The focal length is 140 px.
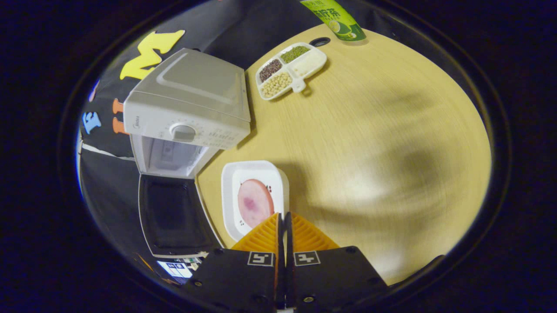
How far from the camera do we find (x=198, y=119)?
17.0 centimetres

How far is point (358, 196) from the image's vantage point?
5.05 inches

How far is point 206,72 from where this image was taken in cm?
21.3

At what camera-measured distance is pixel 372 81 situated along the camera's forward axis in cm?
12.1

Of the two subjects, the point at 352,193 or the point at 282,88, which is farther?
the point at 282,88

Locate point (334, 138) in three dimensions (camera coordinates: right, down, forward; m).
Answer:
(0.065, -0.028, 0.157)

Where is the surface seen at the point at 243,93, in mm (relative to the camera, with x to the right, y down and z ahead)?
(-85, -171, 276)

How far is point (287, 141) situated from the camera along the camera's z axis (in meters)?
0.205

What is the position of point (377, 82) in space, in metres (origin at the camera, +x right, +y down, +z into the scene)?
(0.123, -0.110, 0.116)

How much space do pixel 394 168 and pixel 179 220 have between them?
58.0cm

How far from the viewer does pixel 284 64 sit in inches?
8.55

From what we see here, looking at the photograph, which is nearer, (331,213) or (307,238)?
(307,238)

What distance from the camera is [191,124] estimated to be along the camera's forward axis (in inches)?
6.69

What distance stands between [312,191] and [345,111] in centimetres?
12.1

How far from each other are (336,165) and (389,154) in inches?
2.54

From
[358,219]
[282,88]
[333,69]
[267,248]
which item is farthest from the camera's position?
[282,88]

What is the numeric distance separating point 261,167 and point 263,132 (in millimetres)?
92

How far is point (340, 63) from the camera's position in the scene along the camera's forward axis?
15.0cm

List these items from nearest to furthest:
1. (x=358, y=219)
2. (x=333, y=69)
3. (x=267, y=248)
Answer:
(x=267, y=248) → (x=358, y=219) → (x=333, y=69)

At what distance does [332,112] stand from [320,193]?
4.60 inches

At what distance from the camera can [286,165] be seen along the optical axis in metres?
0.200

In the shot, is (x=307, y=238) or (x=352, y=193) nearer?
(x=307, y=238)

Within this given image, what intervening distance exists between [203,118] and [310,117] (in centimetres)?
15.6
